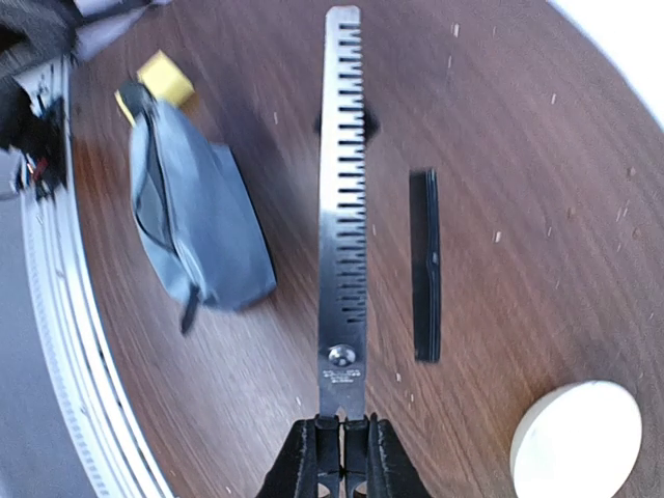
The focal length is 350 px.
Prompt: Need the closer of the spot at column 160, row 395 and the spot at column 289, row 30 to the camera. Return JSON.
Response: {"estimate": "spot at column 160, row 395"}

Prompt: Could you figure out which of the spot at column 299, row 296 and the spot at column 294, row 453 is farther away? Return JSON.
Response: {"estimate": "spot at column 299, row 296"}

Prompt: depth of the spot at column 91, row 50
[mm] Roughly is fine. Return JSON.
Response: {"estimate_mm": 455}

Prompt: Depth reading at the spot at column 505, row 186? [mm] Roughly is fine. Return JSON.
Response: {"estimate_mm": 302}

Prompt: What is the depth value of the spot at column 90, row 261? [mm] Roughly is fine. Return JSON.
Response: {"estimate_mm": 356}

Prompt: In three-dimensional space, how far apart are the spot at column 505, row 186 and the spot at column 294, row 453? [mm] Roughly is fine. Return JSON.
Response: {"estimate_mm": 305}

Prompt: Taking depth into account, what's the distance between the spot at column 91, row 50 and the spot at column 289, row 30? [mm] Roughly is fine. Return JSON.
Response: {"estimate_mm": 397}

